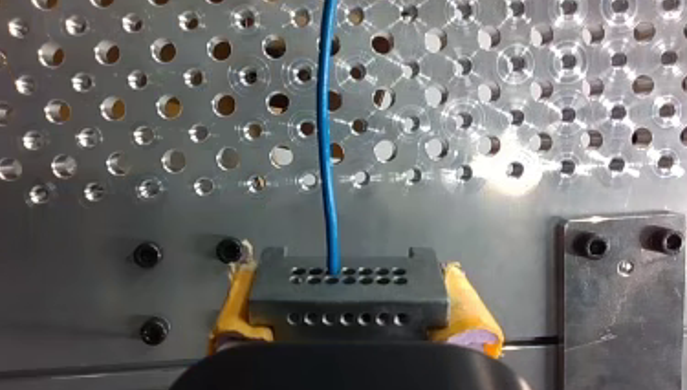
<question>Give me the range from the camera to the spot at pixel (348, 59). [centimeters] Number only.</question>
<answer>20.7</answer>
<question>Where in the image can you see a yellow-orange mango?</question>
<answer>Not in frame.</answer>
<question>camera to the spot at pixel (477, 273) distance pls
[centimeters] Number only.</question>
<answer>22.0</answer>
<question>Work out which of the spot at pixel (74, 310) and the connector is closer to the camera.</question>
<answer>connector</answer>
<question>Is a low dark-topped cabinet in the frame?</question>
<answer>No.</answer>
